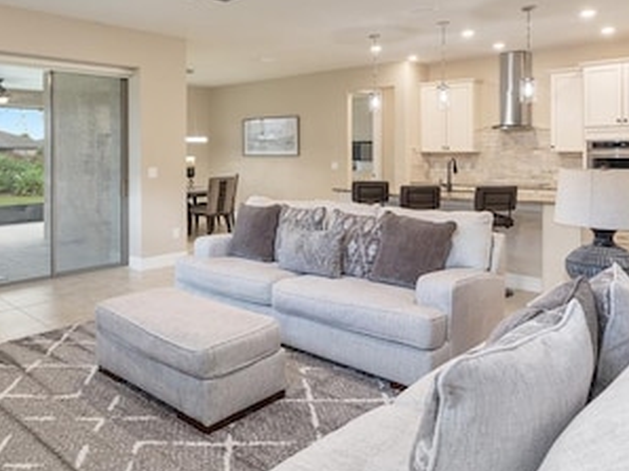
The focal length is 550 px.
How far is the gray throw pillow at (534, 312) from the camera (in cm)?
157.8
